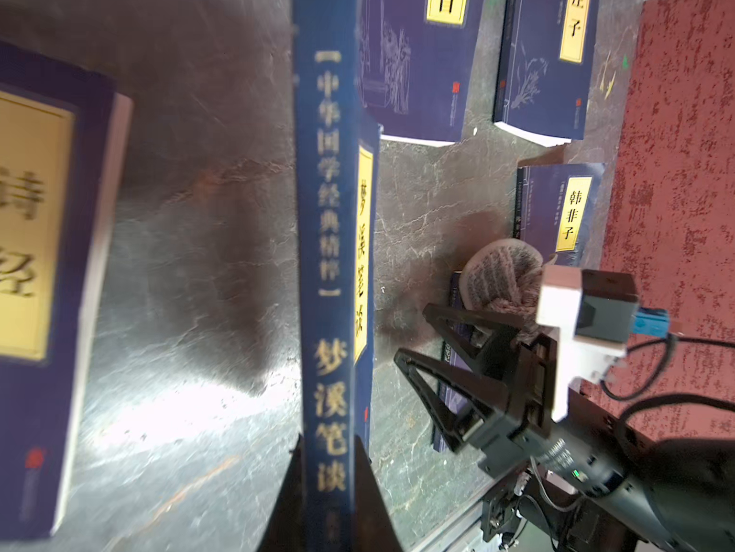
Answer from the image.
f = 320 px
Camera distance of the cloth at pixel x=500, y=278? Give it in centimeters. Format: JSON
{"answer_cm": 34.5}
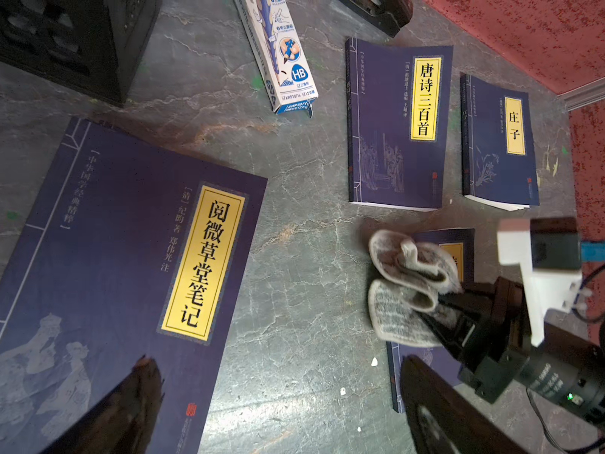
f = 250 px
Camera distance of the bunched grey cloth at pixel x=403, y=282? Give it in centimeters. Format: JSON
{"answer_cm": 27.7}
